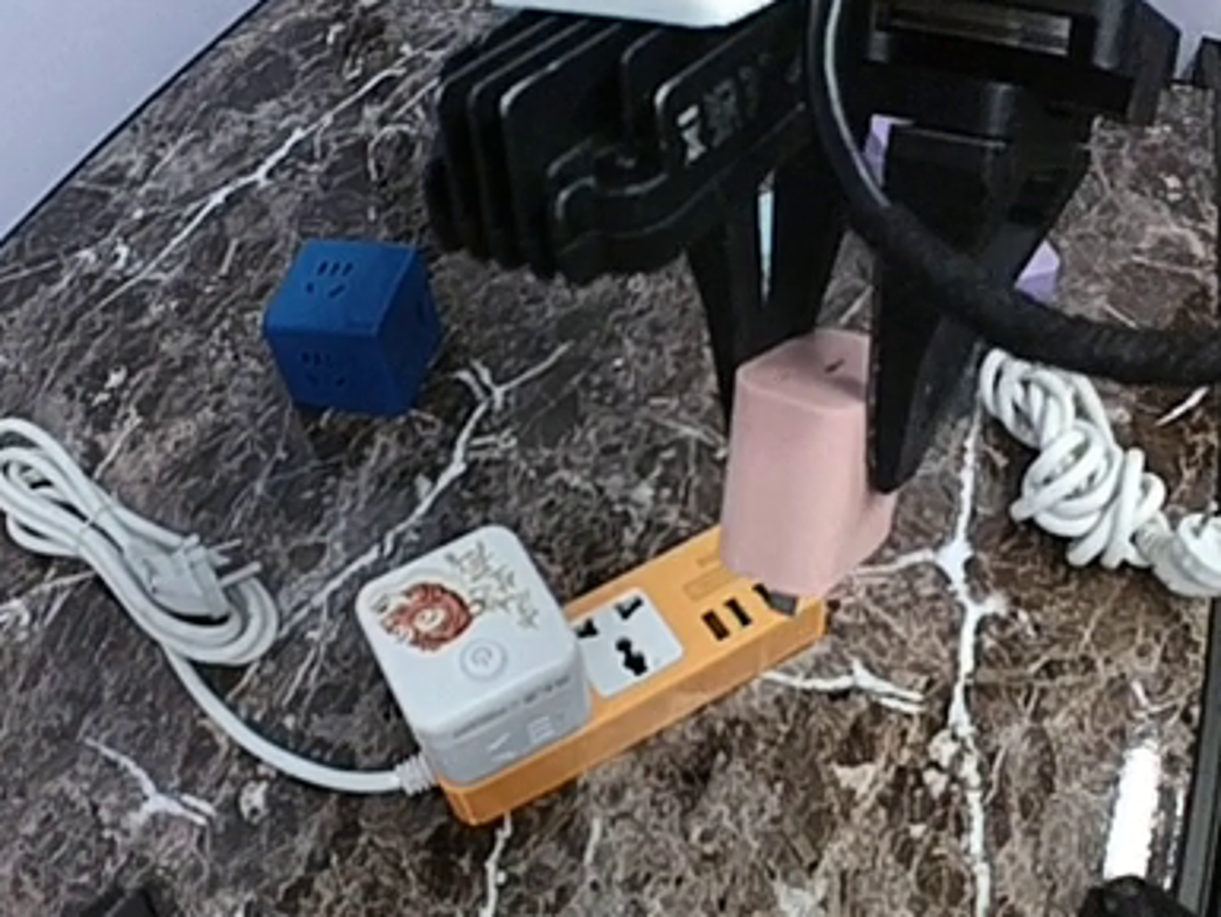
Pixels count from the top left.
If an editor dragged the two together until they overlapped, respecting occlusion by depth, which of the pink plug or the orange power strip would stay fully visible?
The pink plug
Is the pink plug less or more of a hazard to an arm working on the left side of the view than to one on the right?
Less
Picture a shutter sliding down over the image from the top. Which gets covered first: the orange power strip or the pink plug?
The pink plug
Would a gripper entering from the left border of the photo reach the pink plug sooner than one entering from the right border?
No
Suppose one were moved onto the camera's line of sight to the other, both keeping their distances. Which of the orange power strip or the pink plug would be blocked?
The orange power strip
